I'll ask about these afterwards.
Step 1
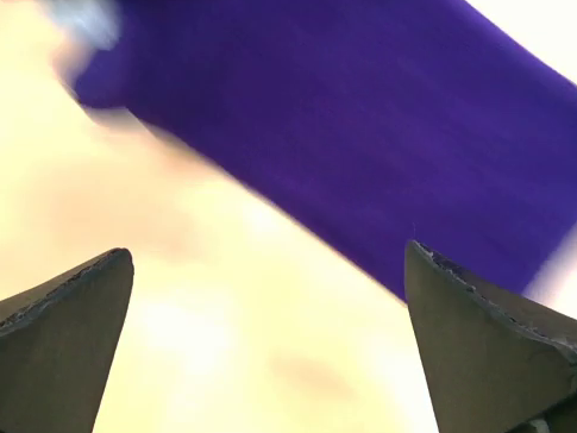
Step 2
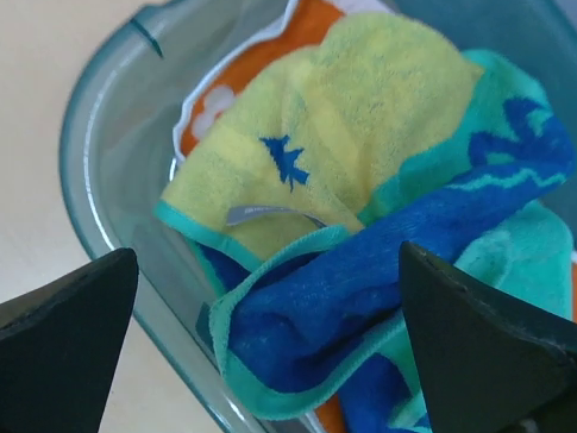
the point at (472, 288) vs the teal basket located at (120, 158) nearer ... the point at (472, 288)
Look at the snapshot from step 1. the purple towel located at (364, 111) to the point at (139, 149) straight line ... 0.139 meters
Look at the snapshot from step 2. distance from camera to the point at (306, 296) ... 0.176 meters
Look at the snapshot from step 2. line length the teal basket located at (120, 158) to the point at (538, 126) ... 0.211 meters
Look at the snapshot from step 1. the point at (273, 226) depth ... 0.277 meters
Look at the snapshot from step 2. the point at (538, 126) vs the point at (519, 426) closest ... the point at (519, 426)
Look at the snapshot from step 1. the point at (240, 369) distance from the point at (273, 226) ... 0.084 meters
